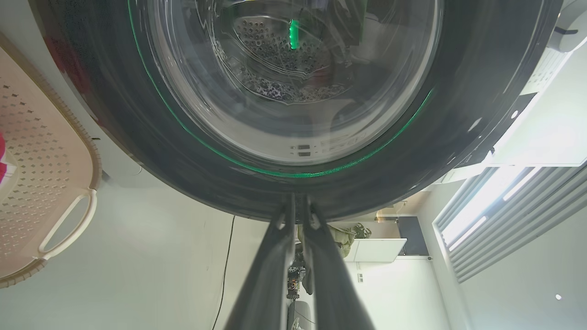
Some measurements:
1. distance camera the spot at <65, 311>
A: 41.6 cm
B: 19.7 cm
A
